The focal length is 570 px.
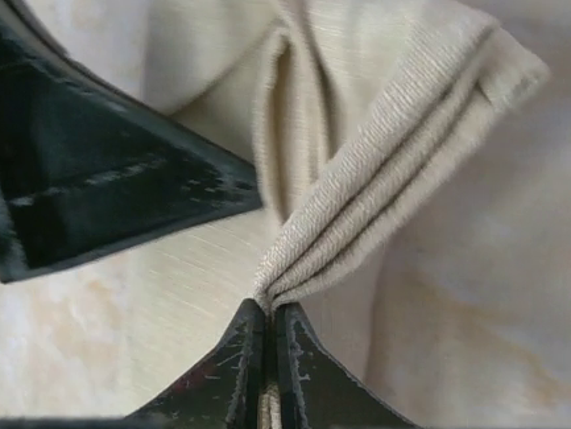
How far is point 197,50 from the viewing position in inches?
7.73

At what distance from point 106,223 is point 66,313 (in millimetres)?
143

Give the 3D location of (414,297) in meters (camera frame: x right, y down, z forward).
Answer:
(0.039, 0.025, 0.173)

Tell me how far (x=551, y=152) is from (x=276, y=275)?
0.255 feet

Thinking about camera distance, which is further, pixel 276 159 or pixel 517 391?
pixel 276 159

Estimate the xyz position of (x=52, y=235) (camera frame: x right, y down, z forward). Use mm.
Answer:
(-73, 7, 178)

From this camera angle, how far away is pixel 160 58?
211 millimetres

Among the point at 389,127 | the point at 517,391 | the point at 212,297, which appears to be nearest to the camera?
the point at 389,127

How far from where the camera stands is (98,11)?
26.3 centimetres

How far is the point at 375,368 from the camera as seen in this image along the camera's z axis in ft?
0.603

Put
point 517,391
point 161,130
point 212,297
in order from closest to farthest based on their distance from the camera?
point 517,391, point 161,130, point 212,297

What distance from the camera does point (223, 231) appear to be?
0.216 m

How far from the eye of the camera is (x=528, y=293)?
0.151m

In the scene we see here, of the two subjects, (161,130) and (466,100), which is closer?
(466,100)

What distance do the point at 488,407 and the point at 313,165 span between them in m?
0.086

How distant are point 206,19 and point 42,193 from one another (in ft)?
0.253

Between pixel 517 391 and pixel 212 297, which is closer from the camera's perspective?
pixel 517 391

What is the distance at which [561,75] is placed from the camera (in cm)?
14.2

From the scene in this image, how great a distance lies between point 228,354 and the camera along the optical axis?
10.2 cm

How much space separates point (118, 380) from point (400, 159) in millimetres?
204

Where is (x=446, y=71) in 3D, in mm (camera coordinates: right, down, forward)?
(36, -32, 128)

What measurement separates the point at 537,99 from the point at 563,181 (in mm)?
22

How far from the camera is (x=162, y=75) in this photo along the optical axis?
0.211m
